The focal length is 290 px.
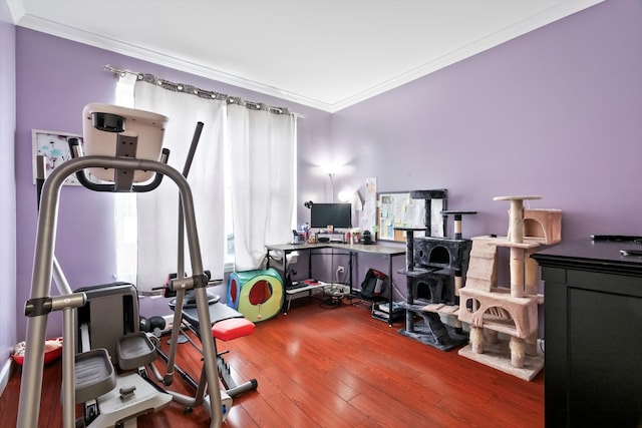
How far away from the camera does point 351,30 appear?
2.48 metres

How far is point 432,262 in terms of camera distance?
275 cm

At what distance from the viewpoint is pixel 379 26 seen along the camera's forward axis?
2.43 meters

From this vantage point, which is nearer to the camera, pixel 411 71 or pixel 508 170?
pixel 508 170

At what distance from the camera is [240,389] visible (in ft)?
6.06

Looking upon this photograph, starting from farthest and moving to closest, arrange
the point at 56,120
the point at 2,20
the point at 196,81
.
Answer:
the point at 196,81, the point at 56,120, the point at 2,20

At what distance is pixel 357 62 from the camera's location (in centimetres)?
301

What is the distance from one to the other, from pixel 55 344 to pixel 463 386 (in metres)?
2.96

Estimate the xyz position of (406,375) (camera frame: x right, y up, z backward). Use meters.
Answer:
(0.60, -1.13, -2.05)

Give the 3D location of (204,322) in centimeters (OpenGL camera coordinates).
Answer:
(-45, -42, -114)

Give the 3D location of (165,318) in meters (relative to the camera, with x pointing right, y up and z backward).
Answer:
(-1.52, -1.02, -2.86)

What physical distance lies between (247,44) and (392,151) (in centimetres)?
189

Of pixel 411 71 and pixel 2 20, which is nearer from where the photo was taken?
pixel 2 20

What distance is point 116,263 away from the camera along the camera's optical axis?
2645 mm

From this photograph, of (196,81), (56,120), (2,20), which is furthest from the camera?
(196,81)

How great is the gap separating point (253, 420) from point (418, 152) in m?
2.79

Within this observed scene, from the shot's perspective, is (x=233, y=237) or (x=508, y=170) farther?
(x=233, y=237)

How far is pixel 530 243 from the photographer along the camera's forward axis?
6.77ft

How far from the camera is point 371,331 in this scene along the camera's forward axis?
2803mm

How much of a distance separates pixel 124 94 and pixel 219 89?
0.93 metres

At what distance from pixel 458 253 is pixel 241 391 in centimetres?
200

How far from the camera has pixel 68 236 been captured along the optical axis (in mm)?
2432

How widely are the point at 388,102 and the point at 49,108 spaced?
10.6 feet
